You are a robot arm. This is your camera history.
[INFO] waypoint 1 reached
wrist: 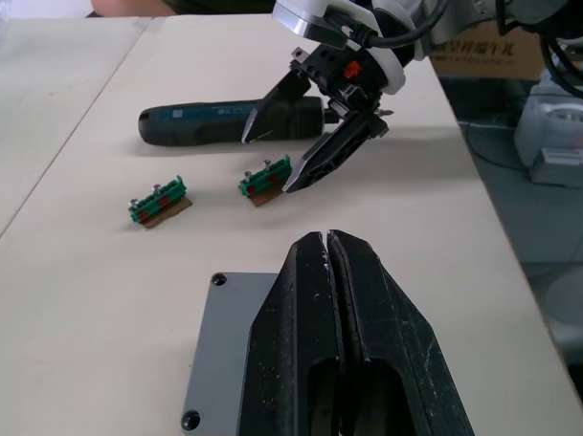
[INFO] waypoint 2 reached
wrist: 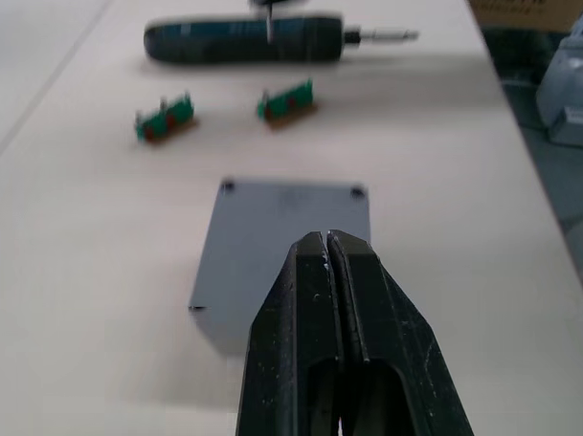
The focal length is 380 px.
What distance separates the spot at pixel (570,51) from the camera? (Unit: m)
1.193
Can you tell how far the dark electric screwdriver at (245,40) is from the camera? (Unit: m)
0.312
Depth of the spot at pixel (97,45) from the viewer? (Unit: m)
0.379
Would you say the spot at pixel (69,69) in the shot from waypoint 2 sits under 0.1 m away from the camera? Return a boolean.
False
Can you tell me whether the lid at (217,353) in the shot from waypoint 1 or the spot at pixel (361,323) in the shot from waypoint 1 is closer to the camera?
spot at pixel (361,323) in the shot from waypoint 1
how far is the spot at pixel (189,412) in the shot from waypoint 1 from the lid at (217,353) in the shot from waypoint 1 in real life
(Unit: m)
0.026
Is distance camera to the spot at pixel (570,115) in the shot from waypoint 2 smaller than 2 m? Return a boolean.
True
